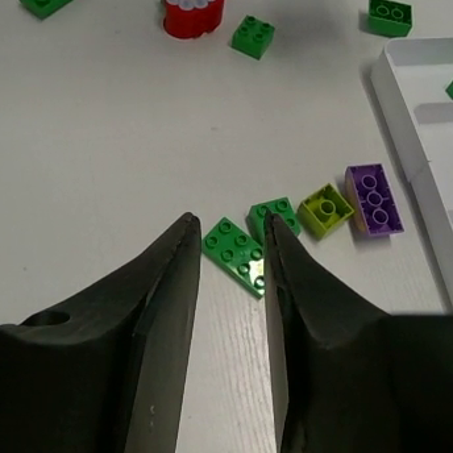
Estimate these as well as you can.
**In a left-right mirrored copy of the photo, which side of the red lego @ (195,3) is the green square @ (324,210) on, right or left?
(1) left
(2) right**
(1)

**Would denying that the green square is to the left of the green brick @ (228,245) be a mistake?
(1) no
(2) yes**
(1)

**Suppose a hand presses on the camera-view left side of the red lego @ (195,3) and shoves it sideways; will the red lego @ (195,3) go toward the gripper or away from the gripper?
(1) away from the gripper
(2) toward the gripper**
(2)

